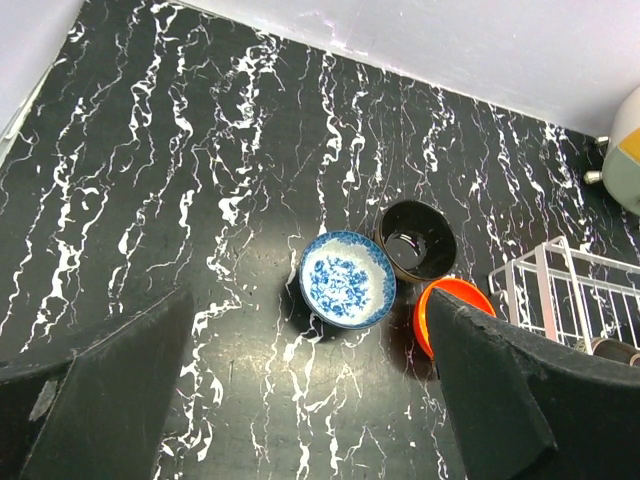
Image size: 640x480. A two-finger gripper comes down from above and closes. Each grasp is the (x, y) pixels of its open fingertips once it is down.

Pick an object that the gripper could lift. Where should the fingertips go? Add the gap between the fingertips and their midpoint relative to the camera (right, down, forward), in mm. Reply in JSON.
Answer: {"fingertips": [[533, 240], [563, 260]], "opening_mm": 46, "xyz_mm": [295, 9, 486]}

